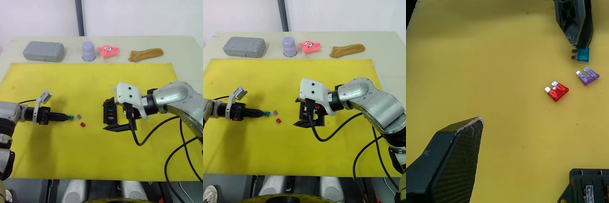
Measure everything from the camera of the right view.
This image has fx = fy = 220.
Prompt: Which has the larger distance to the camera, the spot at pixel (565,183) or the spot at pixel (583,87)?
Response: spot at pixel (583,87)

Prompt: What's the z-distance of the spot at pixel (408,29) from the camera in m? Just the number.
Response: 0.29

Prompt: The spot at pixel (465,184) is less than 0.2 metres from camera, true?
Response: yes

Prompt: How far off is the spot at pixel (471,145) from the spot at pixel (535,96) in m? Just the number.
Response: 0.14

Prompt: is the spot at pixel (558,79) further away than 0.48 metres from cam
Response: no

Prompt: Quick one: depth of the spot at pixel (535,96) in m? Just the number.
Response: 0.22

Prompt: What's the range from the camera to the spot at pixel (471,145) in m? Just the number.
Response: 0.09

